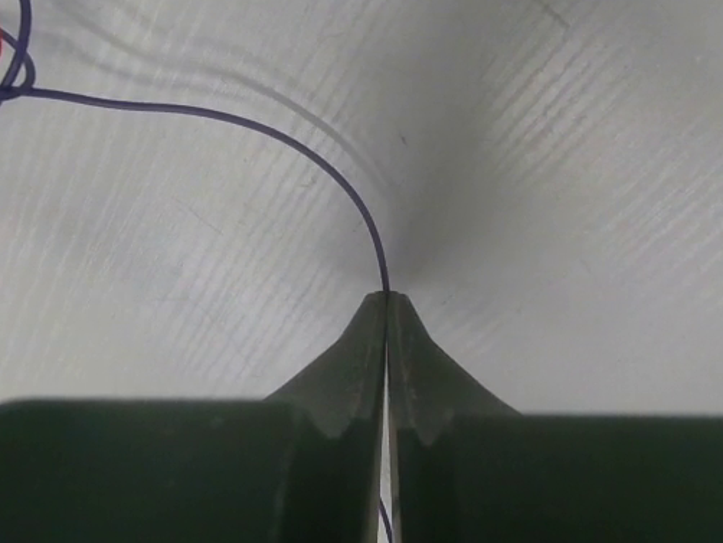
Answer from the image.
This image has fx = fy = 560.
Compute the depth of the surface at x=189, y=88 in camera coordinates.

14.2 cm

Camera distance of the surface at x=28, y=283?

17.8 cm

Let me know the depth of the surface at x=441, y=101.

13.7 cm

Given 10 cm, is the surface at x=290, y=182 nearer the camera than that?

no

